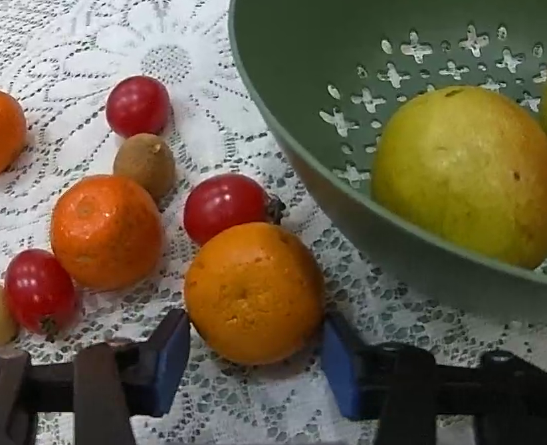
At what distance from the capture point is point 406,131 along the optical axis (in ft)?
0.492

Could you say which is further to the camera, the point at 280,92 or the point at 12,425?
the point at 280,92

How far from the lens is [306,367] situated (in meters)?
0.167

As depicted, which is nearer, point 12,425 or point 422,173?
point 12,425

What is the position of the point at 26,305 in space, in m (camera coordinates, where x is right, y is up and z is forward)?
(-0.093, -0.032, 0.171)

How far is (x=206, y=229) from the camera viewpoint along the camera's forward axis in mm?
178

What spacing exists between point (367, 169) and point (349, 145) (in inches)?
0.55

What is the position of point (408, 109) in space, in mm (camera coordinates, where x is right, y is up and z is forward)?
(44, 36, 154)

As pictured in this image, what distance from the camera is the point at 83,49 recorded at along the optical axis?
28.4cm

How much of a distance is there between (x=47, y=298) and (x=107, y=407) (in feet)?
0.378

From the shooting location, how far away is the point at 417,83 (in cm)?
22.5

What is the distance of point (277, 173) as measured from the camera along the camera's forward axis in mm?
210

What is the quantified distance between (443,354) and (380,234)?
7.5cm

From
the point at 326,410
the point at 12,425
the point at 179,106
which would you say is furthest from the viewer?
the point at 179,106

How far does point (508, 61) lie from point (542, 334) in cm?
14.2

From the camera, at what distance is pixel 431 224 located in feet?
0.462

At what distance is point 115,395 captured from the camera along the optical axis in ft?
0.254

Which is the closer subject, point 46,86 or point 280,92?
point 280,92

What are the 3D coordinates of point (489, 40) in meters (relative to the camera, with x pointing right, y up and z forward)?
(0.112, 0.092, 0.228)

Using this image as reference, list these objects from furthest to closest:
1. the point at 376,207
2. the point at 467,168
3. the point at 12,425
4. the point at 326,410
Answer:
the point at 326,410 → the point at 467,168 → the point at 376,207 → the point at 12,425

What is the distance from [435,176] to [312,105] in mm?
76

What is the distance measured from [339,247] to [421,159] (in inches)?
2.21

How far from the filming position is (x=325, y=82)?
0.687ft
